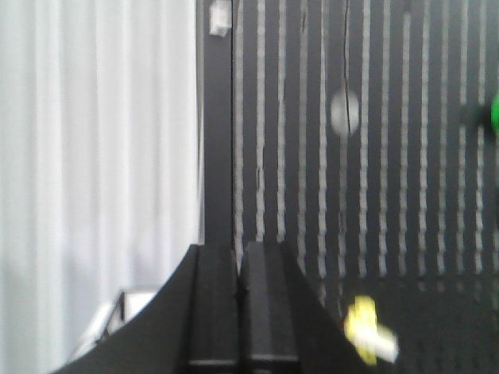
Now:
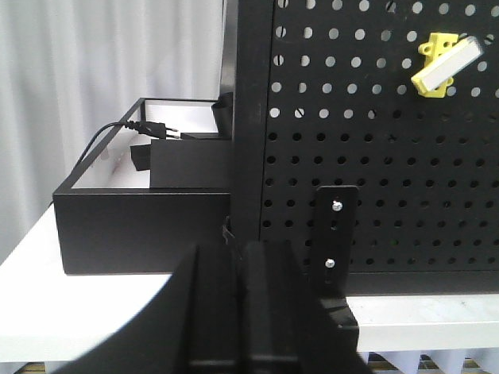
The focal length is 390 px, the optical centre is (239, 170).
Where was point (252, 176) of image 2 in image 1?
out of view
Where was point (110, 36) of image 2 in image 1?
[93, 218]
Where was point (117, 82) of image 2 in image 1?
[98, 259]
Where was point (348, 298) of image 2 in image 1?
out of view
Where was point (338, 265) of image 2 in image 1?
out of view
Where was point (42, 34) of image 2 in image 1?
[29, 220]
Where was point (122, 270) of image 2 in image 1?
out of view
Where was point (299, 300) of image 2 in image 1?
on the gripper
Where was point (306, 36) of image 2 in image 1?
hidden
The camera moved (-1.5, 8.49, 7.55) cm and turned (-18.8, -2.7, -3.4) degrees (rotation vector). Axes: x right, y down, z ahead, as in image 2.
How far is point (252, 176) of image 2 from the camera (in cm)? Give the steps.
In image 1: out of view, so can't triangulate
Depth by eye ~ 26.3 cm
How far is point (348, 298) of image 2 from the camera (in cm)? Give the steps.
In image 1: out of view, so can't triangulate
Depth by eye ~ 30.5 cm
